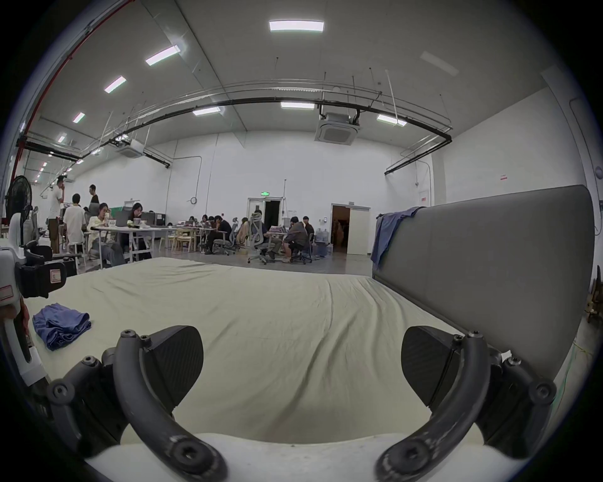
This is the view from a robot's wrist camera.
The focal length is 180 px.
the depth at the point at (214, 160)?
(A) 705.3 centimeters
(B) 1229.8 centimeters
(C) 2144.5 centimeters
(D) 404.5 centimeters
A

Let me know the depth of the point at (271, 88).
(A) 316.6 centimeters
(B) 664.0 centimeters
A

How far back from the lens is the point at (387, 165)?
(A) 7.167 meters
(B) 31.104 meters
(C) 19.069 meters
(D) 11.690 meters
A

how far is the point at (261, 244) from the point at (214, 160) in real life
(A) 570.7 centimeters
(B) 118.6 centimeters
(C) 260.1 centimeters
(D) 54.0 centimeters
A

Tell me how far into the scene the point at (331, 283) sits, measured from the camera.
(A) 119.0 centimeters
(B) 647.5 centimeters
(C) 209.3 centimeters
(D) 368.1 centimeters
A

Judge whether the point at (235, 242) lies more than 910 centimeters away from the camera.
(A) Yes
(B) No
B

